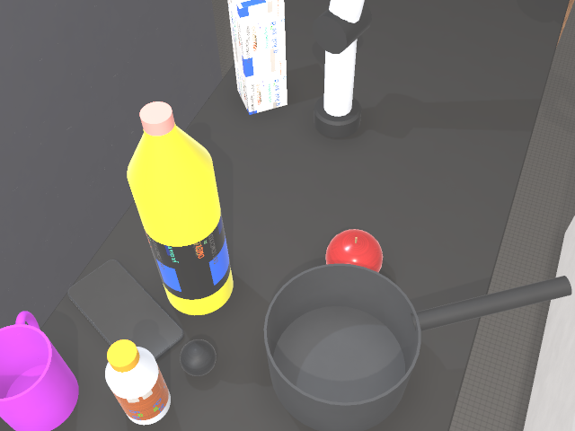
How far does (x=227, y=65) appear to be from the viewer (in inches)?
86.60

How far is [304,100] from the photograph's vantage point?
3.459ft

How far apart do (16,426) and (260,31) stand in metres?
0.599

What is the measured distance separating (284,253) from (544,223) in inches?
44.97

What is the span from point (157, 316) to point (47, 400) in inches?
6.64

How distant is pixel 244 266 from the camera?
2.824ft

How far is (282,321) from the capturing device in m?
0.776

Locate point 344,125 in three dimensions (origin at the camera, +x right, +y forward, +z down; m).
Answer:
(0.087, 0.974, -0.137)

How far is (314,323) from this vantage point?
0.802 meters

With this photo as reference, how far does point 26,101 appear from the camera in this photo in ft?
3.645

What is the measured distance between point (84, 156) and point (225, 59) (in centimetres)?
100.8

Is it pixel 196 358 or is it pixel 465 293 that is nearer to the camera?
pixel 196 358

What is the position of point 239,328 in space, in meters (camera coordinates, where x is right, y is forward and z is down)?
(-0.060, 0.805, 0.142)

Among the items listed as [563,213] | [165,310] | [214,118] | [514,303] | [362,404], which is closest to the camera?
[362,404]

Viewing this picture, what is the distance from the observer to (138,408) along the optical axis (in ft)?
2.270

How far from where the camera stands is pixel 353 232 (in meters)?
0.813

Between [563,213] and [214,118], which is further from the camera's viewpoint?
[563,213]
